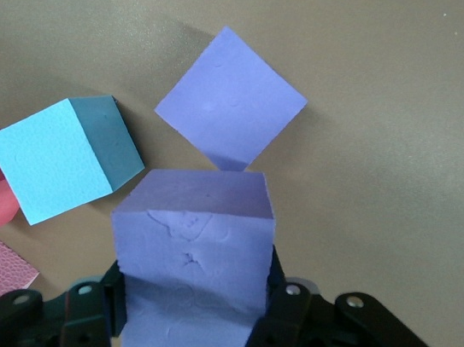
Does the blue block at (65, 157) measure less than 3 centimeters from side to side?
No
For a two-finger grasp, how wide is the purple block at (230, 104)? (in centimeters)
About 5.9 centimeters, judging by the image.
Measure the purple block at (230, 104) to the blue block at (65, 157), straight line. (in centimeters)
Close to 10.0 centimeters.
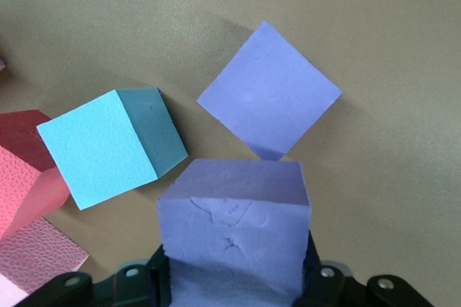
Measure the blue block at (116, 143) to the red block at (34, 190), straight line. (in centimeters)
Close to 7.1 centimeters.
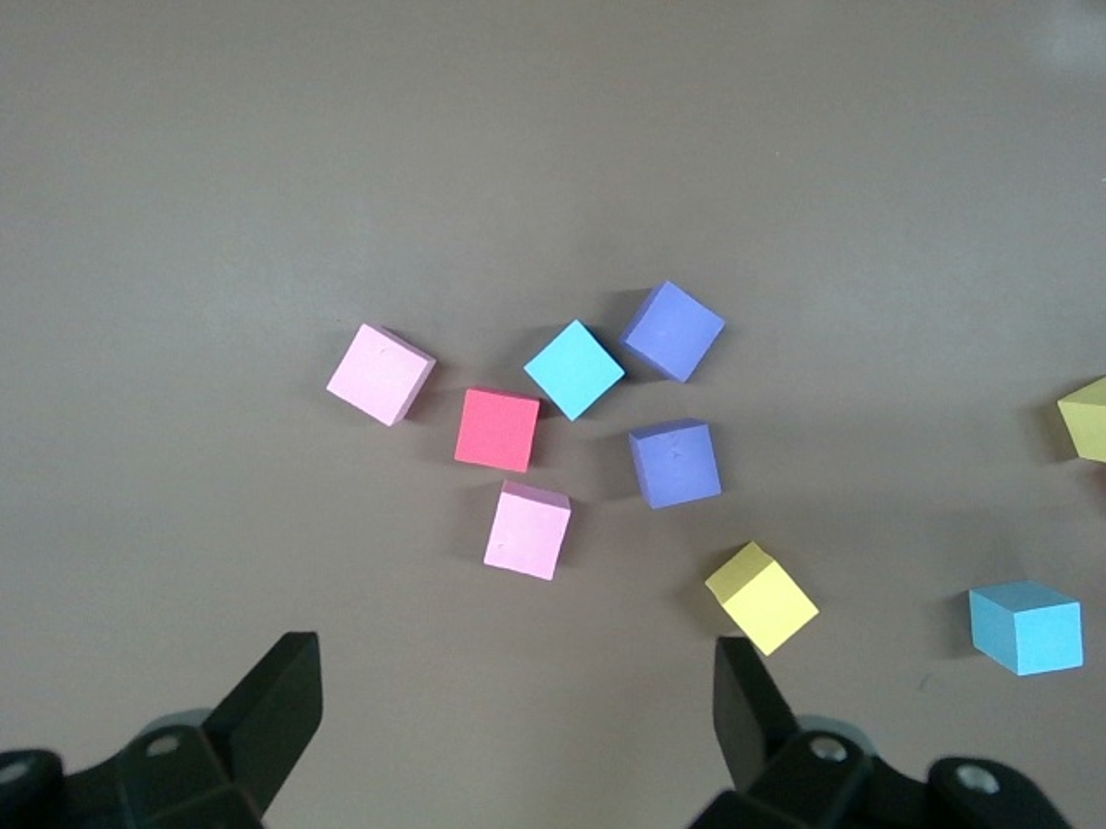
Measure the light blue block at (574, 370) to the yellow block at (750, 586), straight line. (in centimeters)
Close to 23.8 centimeters.
